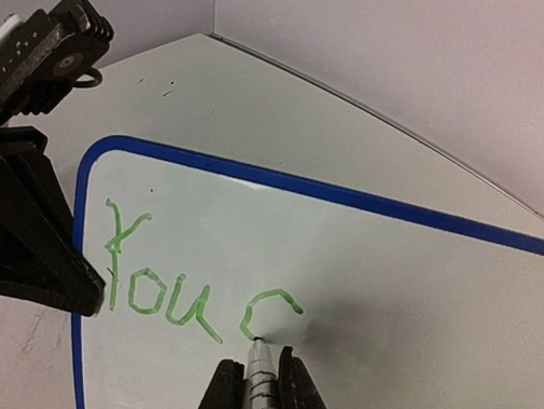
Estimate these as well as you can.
Out of point column 510, row 390 and the marker seen at column 262, row 397, closest to the camera is the marker seen at column 262, row 397.
The marker seen at column 262, row 397 lies at a distance from the whiteboard seen at column 405, row 285 of about 7.1 centimeters.
Of point column 184, row 350 and the whiteboard seen at column 405, row 285, the camera is closer to the whiteboard seen at column 405, row 285.
The actual distance between point column 380, row 336 and point column 457, row 210 is close to 33.8 centimeters.
Compared with point column 185, row 271, point column 457, row 210 is farther from the lens by 27.2 centimeters.
